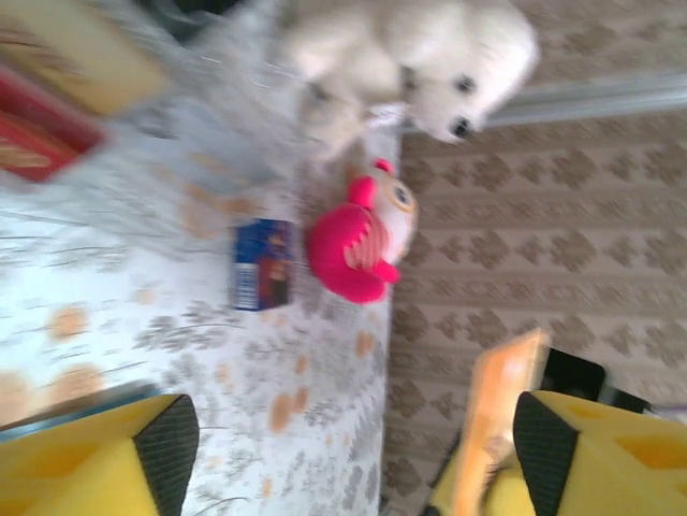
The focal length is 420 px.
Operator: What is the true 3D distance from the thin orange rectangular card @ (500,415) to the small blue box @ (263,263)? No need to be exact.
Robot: Around 0.23m.
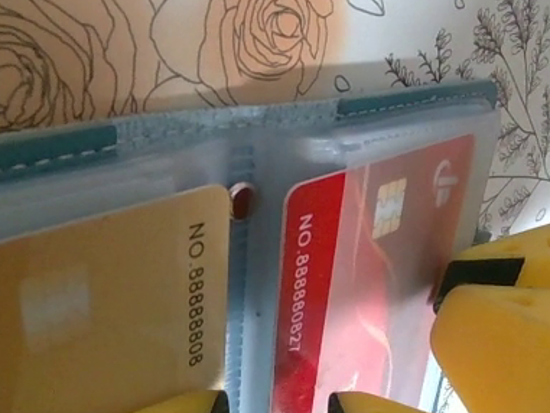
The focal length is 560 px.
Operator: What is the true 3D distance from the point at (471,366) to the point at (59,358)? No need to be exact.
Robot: Around 0.07m.
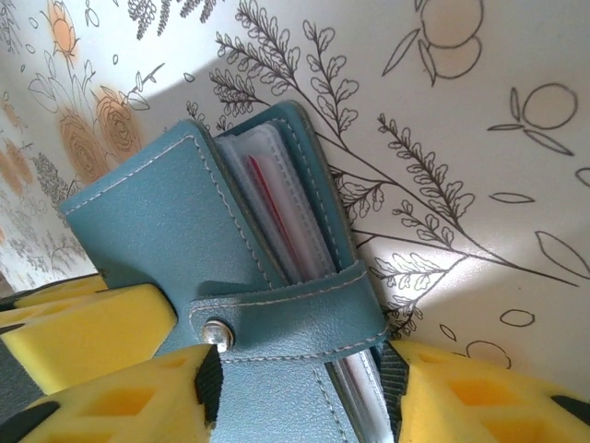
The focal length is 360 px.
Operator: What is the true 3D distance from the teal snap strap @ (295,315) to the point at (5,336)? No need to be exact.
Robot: Around 0.07m.
